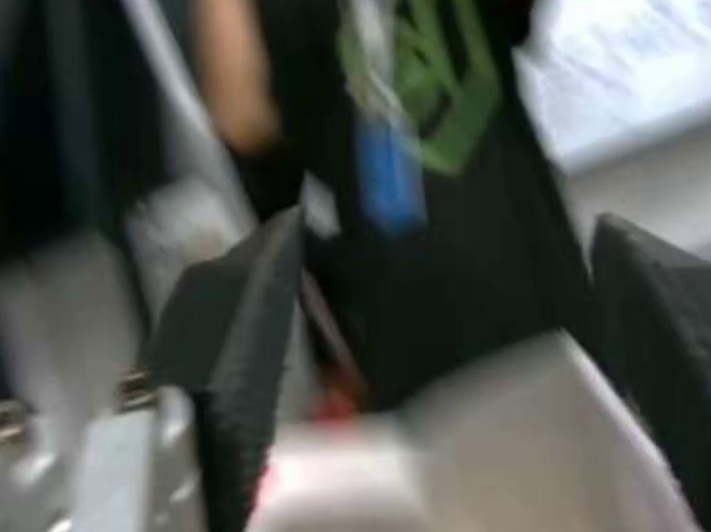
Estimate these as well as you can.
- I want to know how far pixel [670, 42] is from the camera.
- Maybe 227.9 cm.
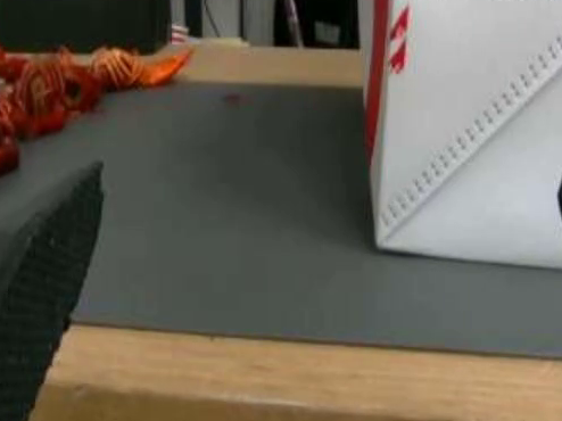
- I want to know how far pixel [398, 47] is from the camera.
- Maybe 23.8 cm.
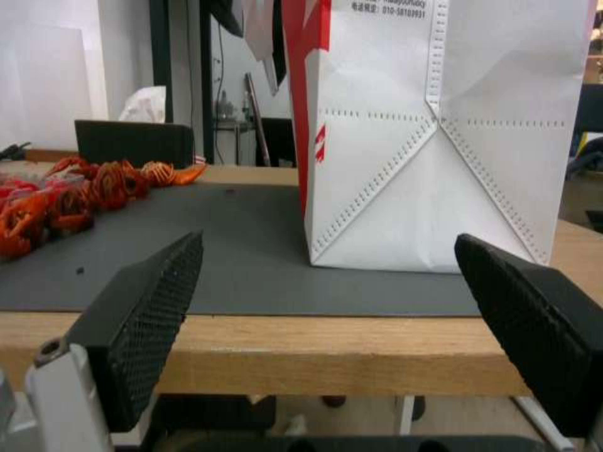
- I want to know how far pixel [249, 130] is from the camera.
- Maybe 235.2 cm.
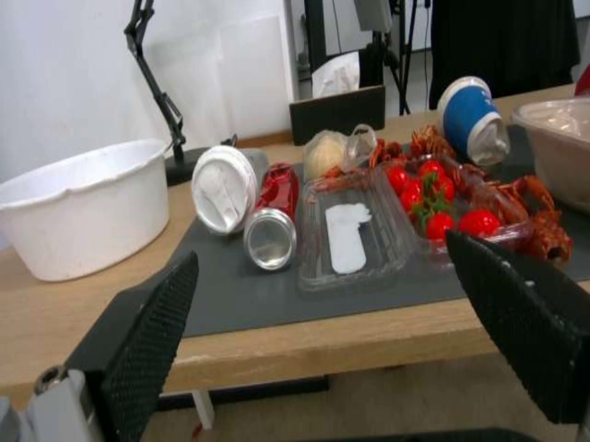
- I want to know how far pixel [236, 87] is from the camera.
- Maybe 77.8 cm.
